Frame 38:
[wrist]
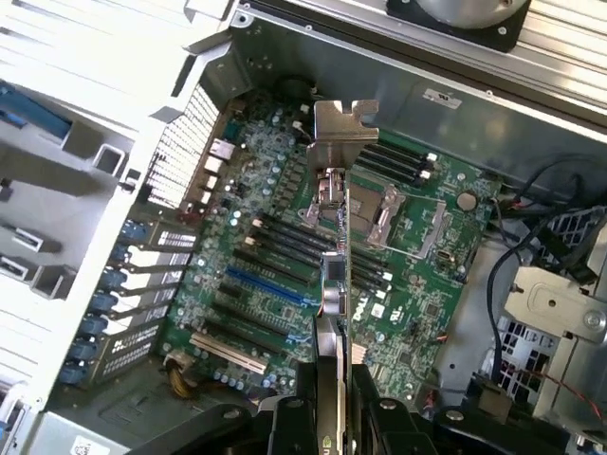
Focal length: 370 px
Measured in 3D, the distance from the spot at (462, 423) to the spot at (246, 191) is 13.8 inches.
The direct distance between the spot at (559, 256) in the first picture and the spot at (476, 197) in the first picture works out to 3.8 inches.
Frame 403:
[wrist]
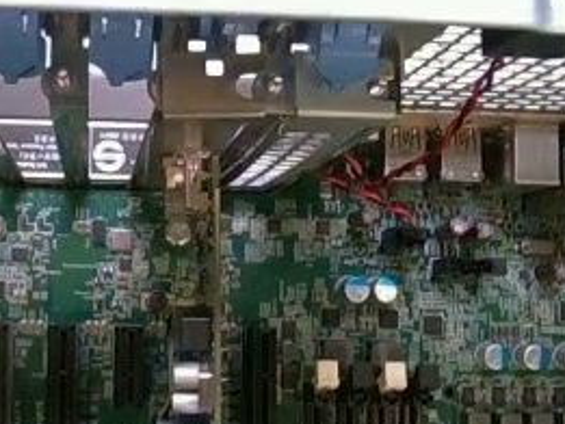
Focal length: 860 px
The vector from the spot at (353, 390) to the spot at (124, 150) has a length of 4.2 inches.
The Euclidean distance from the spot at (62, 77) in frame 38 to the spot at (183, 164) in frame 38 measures 10.3 inches.
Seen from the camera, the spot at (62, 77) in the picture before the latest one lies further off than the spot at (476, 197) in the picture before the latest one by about 3.0 inches.
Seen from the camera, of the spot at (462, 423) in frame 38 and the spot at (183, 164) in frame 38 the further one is the spot at (183, 164) in frame 38.
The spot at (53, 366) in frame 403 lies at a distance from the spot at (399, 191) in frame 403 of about 4.9 inches.
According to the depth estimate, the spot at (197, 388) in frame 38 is 14.3 inches from the camera.
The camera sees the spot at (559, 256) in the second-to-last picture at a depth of 13.1 inches.
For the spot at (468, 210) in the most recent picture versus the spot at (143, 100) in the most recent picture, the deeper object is the spot at (468, 210) in the most recent picture.
